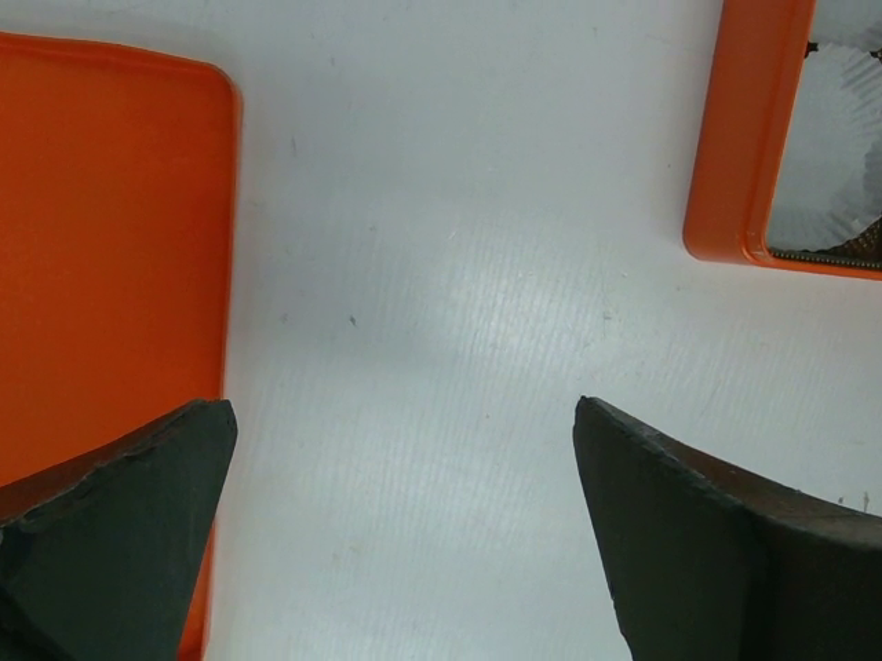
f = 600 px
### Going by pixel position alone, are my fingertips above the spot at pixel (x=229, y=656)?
Yes.

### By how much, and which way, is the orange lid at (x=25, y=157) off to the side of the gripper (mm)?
179mm left.

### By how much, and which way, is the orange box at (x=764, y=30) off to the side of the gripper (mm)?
158mm right.

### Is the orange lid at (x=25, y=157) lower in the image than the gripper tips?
No.

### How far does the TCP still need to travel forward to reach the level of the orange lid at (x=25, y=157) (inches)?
6.4in.

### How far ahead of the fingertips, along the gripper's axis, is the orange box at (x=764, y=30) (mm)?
188mm.

